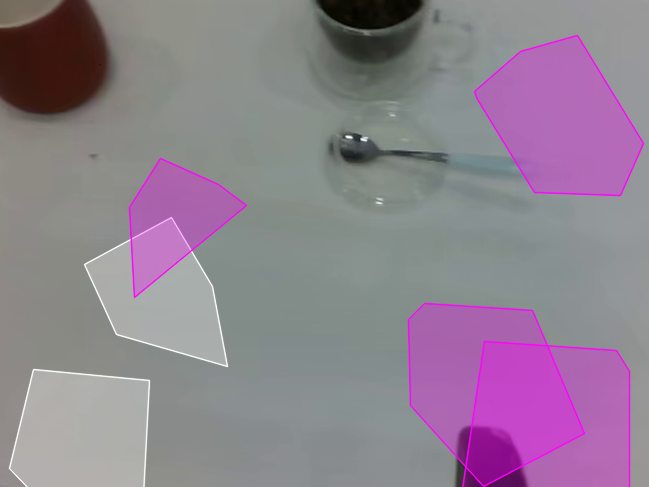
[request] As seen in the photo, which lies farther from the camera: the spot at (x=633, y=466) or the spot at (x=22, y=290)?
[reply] spot at (x=22, y=290)
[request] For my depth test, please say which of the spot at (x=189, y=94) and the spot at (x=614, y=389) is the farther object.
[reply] spot at (x=189, y=94)
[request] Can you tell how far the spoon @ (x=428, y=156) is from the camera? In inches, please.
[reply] 22.6
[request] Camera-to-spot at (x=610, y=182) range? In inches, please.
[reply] 22.0
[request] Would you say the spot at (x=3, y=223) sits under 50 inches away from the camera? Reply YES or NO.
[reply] YES
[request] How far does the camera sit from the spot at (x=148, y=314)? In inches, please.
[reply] 20.5
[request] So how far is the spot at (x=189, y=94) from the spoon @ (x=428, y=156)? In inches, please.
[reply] 7.4
